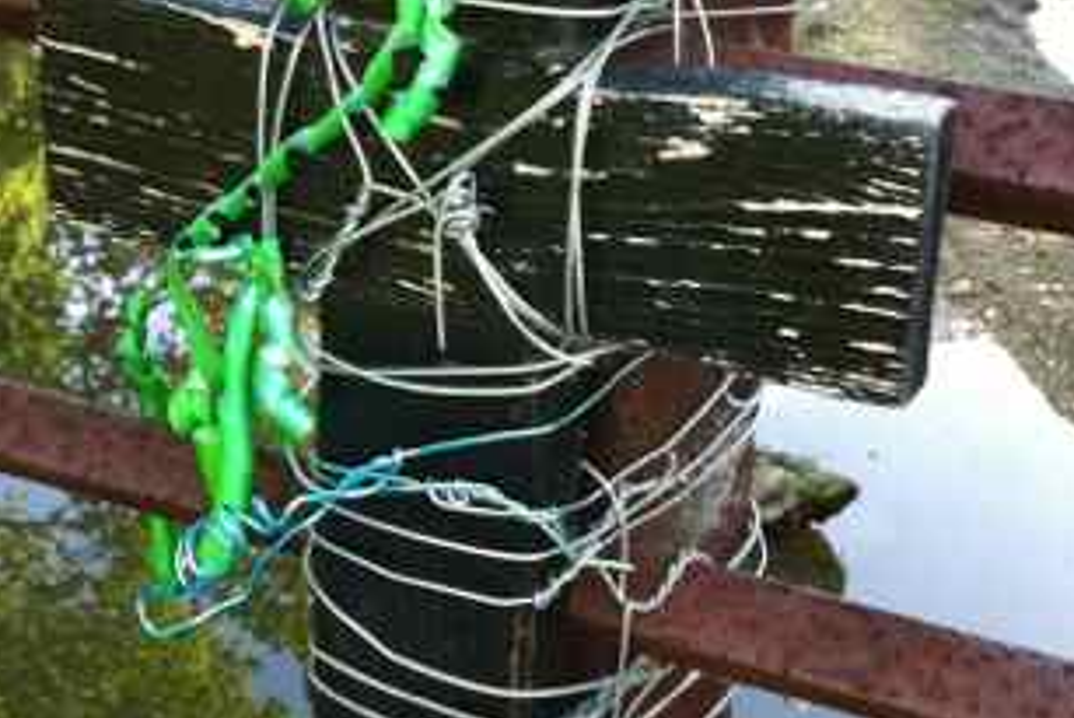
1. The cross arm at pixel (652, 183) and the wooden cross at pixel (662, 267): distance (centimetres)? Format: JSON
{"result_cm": 2.8}
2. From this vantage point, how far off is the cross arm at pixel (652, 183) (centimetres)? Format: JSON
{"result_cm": 104.2}
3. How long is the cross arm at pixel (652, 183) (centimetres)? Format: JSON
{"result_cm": 28.5}
